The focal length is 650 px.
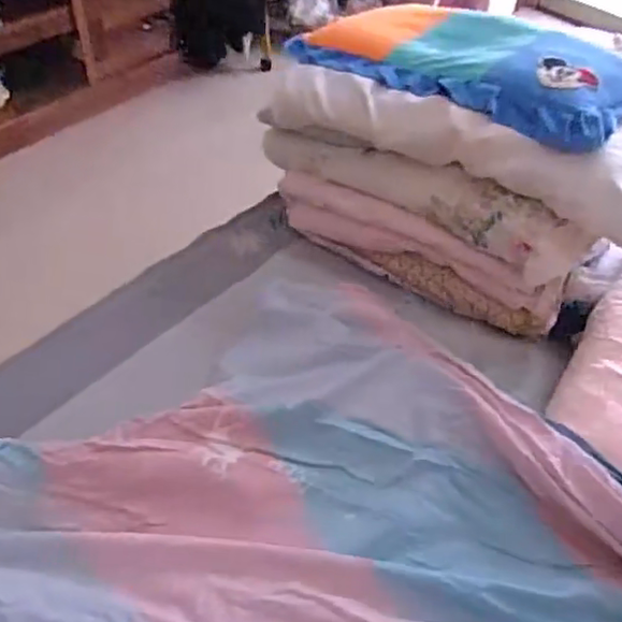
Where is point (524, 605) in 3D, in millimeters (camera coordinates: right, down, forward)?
(227, 314, 654)

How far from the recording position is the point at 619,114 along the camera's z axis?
2.888 ft

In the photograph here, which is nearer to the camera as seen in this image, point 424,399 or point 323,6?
point 424,399

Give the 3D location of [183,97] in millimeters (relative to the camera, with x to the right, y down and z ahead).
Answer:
(-398, -656, 2154)

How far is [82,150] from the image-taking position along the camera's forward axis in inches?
80.30

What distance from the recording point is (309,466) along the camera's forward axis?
73.5 cm

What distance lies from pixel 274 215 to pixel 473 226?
33.4cm

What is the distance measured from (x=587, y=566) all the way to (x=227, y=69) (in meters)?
1.968

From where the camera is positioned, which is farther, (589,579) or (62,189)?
(62,189)

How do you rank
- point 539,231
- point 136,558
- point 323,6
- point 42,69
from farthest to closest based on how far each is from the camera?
point 323,6
point 42,69
point 539,231
point 136,558

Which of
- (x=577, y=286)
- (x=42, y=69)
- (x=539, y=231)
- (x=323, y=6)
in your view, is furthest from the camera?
(x=323, y=6)

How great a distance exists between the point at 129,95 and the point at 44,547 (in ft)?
5.943

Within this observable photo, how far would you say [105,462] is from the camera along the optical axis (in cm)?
71.4

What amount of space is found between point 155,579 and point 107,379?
0.919 ft

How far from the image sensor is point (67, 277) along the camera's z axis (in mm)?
2196

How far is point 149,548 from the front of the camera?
2.183 feet

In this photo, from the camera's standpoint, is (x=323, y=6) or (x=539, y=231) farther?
(x=323, y=6)

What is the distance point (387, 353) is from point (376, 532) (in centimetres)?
23.2

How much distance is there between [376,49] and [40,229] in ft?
4.847

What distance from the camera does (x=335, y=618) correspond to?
2.026 feet

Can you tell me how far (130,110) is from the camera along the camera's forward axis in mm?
2148

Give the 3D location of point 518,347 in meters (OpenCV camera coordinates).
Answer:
(0.301, 0.057, 0.935)

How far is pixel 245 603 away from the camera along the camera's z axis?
628 mm
